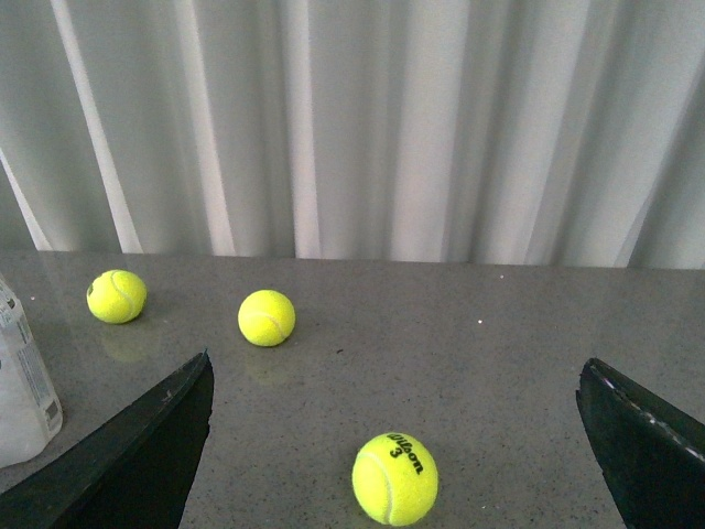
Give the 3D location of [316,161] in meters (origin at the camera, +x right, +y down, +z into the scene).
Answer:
(-0.053, -0.158, 0.642)

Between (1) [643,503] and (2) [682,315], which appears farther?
(2) [682,315]

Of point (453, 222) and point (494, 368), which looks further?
point (453, 222)

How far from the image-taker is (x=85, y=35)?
55.9 cm

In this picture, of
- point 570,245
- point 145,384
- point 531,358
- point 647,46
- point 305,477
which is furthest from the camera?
point 570,245

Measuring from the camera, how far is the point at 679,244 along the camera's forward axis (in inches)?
27.99

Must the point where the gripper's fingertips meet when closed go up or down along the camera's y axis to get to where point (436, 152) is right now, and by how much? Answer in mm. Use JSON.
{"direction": "up", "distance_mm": 194}

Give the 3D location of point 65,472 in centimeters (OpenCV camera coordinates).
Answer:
(-4.2, 3.0, 6.3)

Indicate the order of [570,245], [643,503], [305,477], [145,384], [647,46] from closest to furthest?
[643,503] < [305,477] < [145,384] < [647,46] < [570,245]

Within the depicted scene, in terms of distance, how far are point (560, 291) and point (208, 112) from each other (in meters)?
0.577

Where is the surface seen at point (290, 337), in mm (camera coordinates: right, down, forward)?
(-79, 86, 555)

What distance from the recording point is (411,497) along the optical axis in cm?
31.6

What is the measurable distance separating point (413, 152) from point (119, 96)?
0.425m

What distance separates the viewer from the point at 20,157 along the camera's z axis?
0.639m

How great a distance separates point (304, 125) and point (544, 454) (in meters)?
0.502

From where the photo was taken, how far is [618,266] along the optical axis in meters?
0.728

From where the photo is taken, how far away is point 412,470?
0.325 metres

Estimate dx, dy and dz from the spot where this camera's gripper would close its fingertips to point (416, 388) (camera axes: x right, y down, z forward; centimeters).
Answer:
(6.2, 10.8, 38.1)

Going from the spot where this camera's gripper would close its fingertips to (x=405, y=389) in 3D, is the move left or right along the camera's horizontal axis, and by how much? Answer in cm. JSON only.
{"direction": "right", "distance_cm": 5.0}

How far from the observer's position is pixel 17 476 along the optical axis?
1.241 feet

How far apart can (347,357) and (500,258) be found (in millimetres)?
355

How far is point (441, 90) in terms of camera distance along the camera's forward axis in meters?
0.598

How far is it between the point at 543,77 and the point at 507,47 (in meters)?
0.064

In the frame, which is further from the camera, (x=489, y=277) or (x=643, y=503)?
(x=489, y=277)

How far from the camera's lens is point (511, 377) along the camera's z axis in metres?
0.498

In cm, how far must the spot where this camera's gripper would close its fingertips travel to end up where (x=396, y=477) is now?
25.5

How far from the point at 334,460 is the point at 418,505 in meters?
0.105
